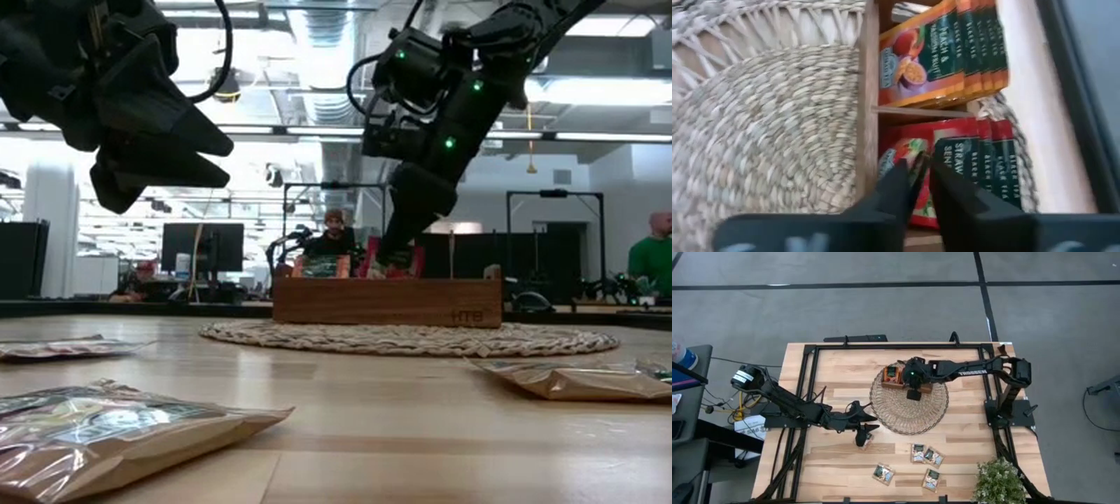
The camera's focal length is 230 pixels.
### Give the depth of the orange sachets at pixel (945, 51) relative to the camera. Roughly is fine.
0.14 metres

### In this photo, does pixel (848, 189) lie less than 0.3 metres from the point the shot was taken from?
Yes

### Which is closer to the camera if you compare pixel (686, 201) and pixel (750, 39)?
Pixel (686, 201)

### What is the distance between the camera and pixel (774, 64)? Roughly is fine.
0.18 metres

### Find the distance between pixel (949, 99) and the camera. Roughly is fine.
0.14 metres

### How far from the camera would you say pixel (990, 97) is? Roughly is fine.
0.23 metres

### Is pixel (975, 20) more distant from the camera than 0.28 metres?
No

